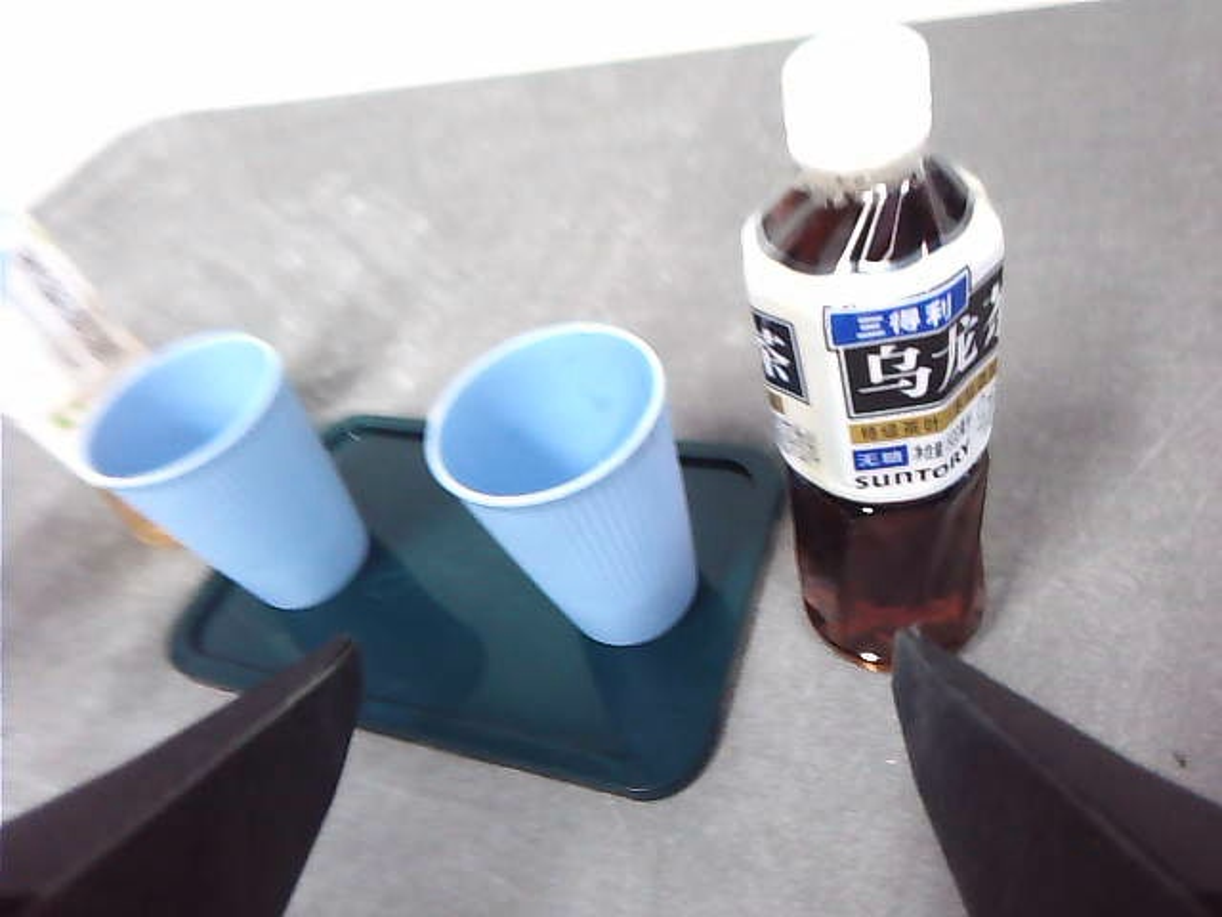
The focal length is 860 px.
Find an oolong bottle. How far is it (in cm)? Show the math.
Position in the image: (875, 344)
Opposite edges: (763, 367), (1002, 323)
Size in the image = √((1002 − 763)² + (367 − 323)²) = 243 px
Actual size ≈ 5.8 cm
Distance from the camera = focal length × actual size / size in the image = 860 × 5.8 / 243 = 20.5 cm
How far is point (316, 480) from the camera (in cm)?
36.6
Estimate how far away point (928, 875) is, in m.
0.263
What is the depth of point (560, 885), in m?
0.288
